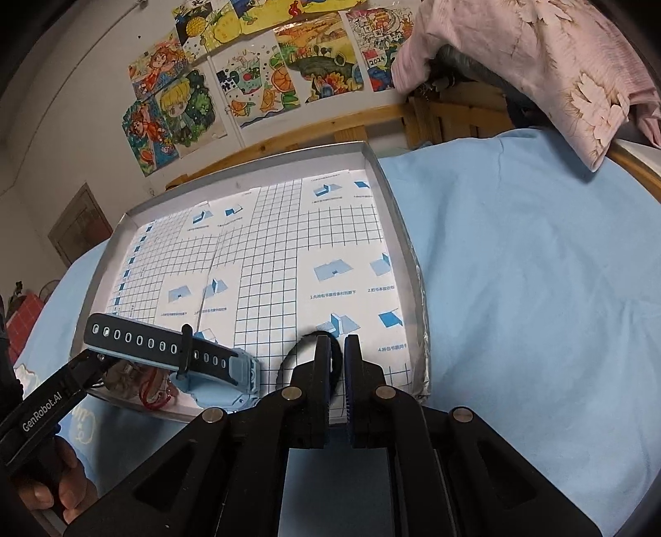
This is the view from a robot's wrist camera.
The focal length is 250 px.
Relative to the camera, the blue watch located at column 165, row 347 sits at a depth of 9.3 cm.
From the viewpoint of this photo, the spot at column 408, row 341 is 14.8 cm away.
The range from the camera to the spot at column 162, row 408 is 14.1 cm.
